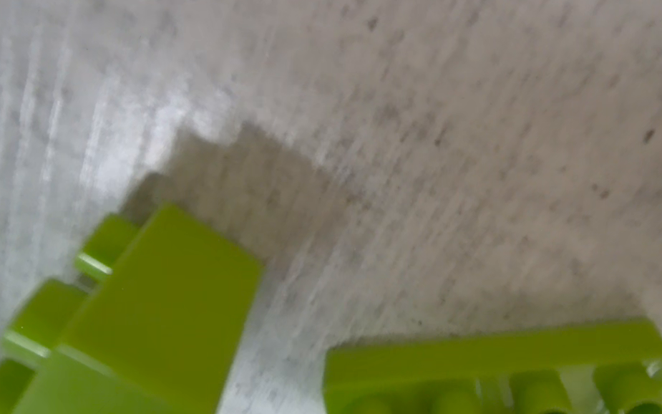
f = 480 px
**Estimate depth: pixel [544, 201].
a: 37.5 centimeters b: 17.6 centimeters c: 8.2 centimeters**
c

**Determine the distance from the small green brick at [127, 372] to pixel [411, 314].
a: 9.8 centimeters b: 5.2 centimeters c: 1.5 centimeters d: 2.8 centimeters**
b

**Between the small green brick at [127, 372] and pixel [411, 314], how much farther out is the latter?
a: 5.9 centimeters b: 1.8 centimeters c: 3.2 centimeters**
c

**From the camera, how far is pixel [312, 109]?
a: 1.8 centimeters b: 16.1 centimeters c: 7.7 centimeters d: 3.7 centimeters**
c

